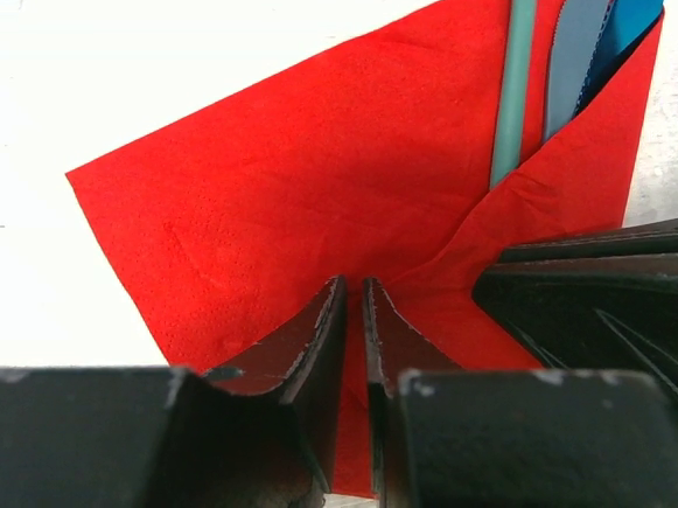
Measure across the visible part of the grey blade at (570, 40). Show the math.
Actual size: about 1.4 cm
Edges: (554, 35), (594, 48)
Size in the image = sqrt((594 - 554)^2 + (48 - 35)^2) = 42 px
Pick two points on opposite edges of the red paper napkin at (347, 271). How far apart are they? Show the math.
Actual size: about 17.3 cm
Edges: (166, 357), (638, 134)
Size in the image = sqrt((638 - 166)^2 + (357 - 134)^2) = 522 px
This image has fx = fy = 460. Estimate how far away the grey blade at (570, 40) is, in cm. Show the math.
Distance from the camera = focal length * actual size / size in the image = 460 * 1.4 / 42 = 15.3 cm
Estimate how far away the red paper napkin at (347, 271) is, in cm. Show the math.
Distance from the camera = focal length * actual size / size in the image = 460 * 17.3 / 522 = 15.2 cm
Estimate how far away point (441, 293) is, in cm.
15.3
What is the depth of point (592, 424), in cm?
3.1
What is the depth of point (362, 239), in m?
0.149
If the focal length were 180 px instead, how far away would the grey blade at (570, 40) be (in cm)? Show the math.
Distance from the camera = focal length * actual size / size in the image = 180 * 1.4 / 42 = 6.0 cm
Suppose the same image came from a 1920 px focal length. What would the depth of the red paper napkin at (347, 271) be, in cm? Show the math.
Distance from the camera = focal length * actual size / size in the image = 1920 * 17.3 / 522 = 63.6 cm
